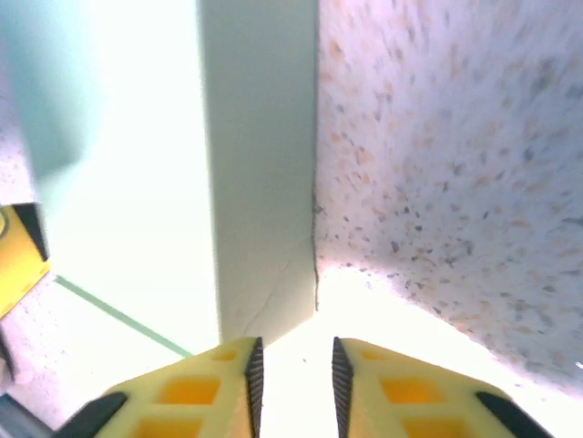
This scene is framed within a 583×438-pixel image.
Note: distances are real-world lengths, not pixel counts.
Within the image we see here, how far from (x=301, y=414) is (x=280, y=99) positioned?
12.0 centimetres

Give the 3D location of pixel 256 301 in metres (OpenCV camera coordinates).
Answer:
(-0.010, 0.023, 0.103)

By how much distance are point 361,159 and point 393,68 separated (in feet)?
0.080

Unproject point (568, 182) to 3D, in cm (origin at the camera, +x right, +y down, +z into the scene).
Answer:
(5.8, -0.8, 7.5)

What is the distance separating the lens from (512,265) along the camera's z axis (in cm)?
8.5

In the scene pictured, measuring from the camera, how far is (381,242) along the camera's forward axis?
0.103 meters

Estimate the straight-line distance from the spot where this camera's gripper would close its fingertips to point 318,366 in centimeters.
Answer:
4.2

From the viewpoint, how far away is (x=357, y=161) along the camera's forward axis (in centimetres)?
10.1

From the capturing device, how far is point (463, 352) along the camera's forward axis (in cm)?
9.7

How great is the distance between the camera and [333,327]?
12.2 centimetres

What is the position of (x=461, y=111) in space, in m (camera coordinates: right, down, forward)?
(0.040, -0.026, 0.083)

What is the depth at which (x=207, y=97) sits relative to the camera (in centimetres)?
7.8

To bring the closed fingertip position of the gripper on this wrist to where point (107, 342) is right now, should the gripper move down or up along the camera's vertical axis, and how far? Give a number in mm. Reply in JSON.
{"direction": "down", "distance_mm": 46}

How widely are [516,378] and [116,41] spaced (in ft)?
0.436

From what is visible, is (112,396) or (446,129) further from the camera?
(446,129)

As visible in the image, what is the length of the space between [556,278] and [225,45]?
91mm

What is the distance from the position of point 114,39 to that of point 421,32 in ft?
0.247

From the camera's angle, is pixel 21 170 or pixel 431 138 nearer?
pixel 431 138

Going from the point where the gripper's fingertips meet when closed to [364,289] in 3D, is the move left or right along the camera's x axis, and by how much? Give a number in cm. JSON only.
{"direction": "right", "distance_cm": 2.1}

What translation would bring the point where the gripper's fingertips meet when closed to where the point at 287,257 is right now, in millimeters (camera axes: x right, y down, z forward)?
(-3, -24, 16)

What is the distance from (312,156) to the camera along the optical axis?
0.108 metres

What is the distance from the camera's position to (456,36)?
8.0cm

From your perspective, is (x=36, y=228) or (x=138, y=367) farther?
(x=138, y=367)

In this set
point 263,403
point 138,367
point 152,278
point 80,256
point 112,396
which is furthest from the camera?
point 138,367

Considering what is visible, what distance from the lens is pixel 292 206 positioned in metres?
0.106

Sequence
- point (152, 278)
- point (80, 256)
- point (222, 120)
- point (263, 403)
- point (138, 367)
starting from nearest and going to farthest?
1. point (222, 120)
2. point (152, 278)
3. point (80, 256)
4. point (263, 403)
5. point (138, 367)

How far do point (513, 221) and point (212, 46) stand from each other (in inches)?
3.09
